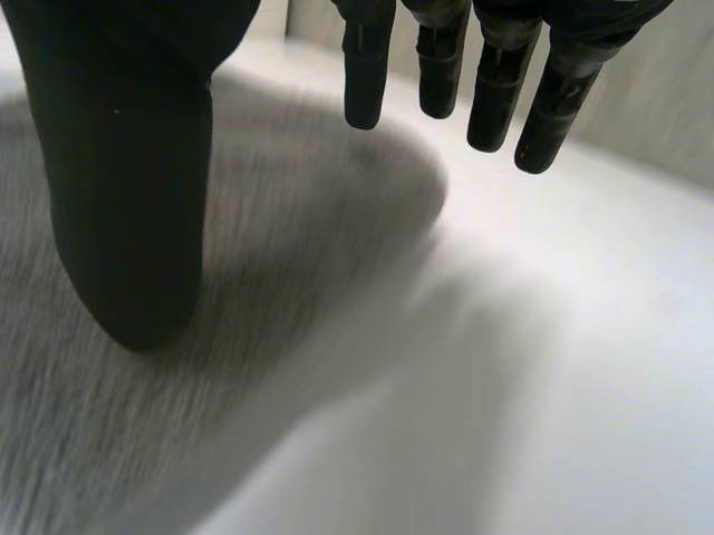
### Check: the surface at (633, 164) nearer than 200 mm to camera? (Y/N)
N

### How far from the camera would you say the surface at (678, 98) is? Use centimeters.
around 49.3 cm

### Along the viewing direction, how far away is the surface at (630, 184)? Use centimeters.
around 48.7 cm

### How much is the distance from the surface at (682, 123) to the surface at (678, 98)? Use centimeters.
around 2.8 cm

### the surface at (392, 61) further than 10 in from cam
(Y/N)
Y

